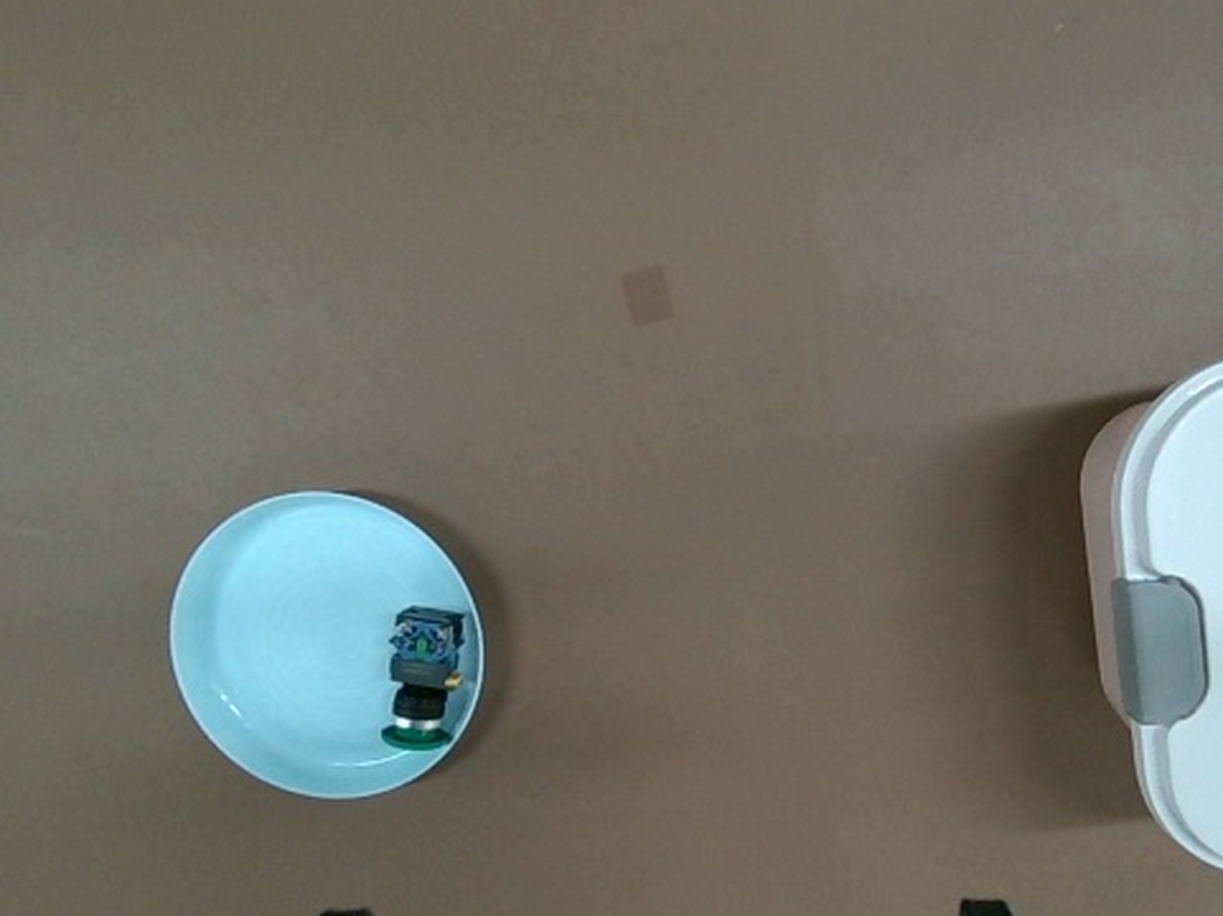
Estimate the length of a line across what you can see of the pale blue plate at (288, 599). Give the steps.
Physical size ~ 18.3 cm
Edges: (326, 494), (326, 797)
Size in the image = 797 - 494 = 303 px
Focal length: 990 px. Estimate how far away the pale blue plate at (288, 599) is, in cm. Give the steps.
Depth = focal length * physical size / size in the image = 990 * 18.3 / 303 = 59.8 cm
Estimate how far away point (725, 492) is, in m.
0.571
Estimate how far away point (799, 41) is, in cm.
53.1
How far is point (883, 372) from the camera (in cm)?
55.8
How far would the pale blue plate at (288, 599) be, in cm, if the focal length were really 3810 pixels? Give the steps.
Depth = focal length * physical size / size in the image = 3810 * 18.3 / 303 = 230.1 cm
